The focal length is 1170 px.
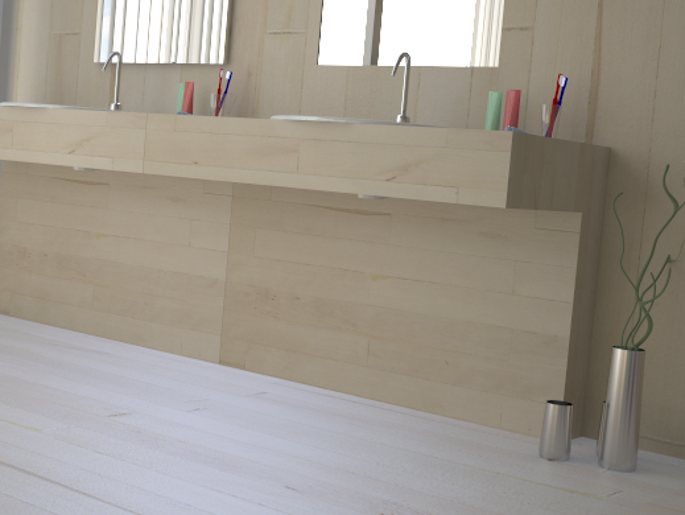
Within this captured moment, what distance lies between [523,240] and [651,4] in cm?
69

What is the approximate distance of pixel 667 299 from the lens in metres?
3.01

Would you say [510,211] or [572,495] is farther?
[510,211]

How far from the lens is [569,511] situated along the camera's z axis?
7.88 feet

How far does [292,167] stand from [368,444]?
752 millimetres

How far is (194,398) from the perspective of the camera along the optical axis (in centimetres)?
320

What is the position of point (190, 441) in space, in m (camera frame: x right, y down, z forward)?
(-0.35, 0.43, 2.70)

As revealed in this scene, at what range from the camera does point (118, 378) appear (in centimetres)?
338

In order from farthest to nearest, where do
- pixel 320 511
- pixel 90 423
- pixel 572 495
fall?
pixel 90 423
pixel 572 495
pixel 320 511

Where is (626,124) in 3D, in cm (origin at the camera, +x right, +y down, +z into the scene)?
(74, -35, 307)

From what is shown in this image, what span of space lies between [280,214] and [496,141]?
42.1 inches

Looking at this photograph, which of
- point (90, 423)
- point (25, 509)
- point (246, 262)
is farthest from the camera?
point (246, 262)

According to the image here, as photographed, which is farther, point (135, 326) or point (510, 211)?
point (135, 326)

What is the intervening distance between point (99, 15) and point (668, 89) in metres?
2.19

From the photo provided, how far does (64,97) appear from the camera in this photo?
443cm

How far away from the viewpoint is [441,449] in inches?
112

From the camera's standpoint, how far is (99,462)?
8.00 feet

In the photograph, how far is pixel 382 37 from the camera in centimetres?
354

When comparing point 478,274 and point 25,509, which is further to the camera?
point 478,274

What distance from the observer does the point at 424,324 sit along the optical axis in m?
3.29

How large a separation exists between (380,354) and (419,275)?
266 mm

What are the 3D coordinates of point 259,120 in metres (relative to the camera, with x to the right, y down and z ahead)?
(-0.22, -0.37, 3.13)

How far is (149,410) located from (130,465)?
1.83ft
